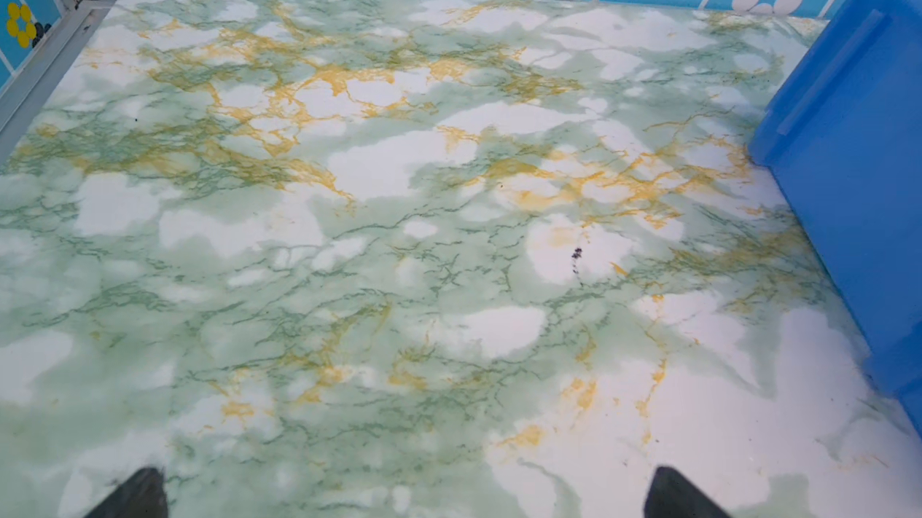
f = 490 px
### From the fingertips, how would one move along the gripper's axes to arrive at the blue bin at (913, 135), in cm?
right: 23.2, up: 1.8 and forward: 14.5

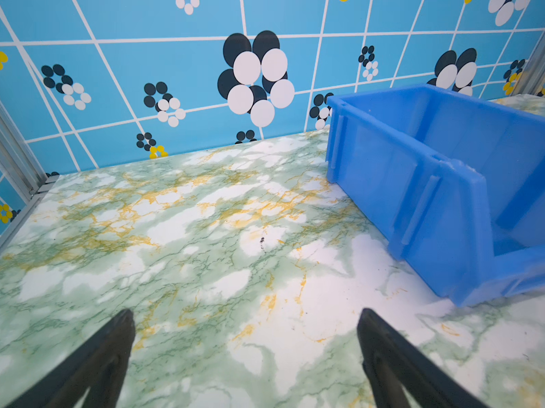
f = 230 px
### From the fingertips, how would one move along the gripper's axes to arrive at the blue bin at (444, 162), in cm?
right: 15.1, up: 2.8 and forward: 9.7

